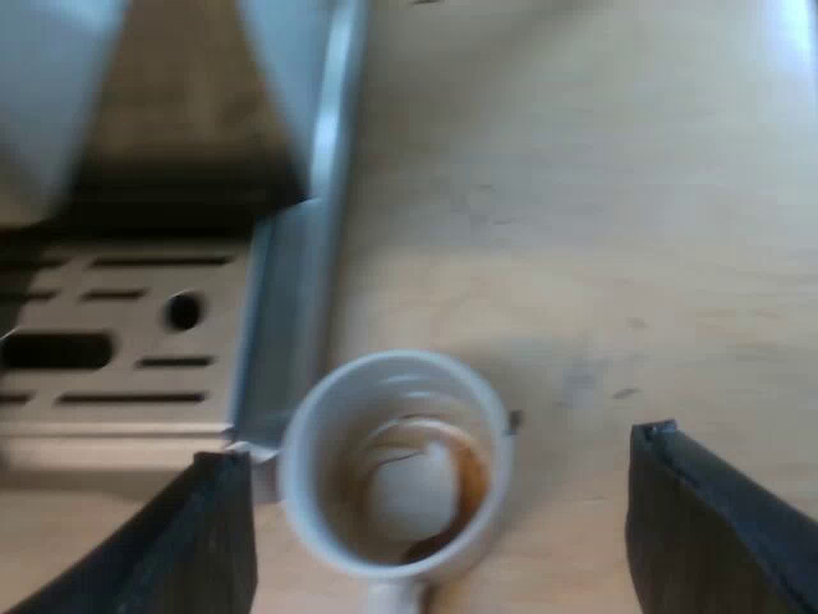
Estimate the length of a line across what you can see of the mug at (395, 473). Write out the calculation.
Real span ≈ 8.8 cm
Endpoints: (315, 554), (486, 383)
Span in the image = √((486 - 315)² + (554 - 383)²) = 242 px
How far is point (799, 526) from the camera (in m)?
0.083
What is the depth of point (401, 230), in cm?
42.8
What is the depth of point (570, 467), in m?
0.373
